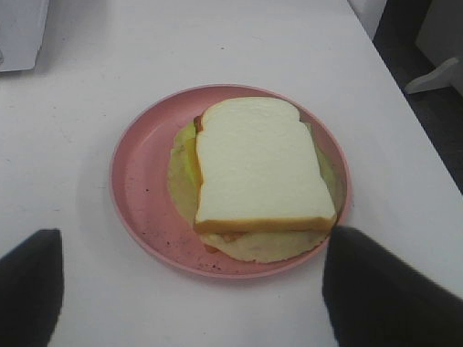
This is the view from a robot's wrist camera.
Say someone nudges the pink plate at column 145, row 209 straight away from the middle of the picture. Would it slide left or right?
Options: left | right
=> left
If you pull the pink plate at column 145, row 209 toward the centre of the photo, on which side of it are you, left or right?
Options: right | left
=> right
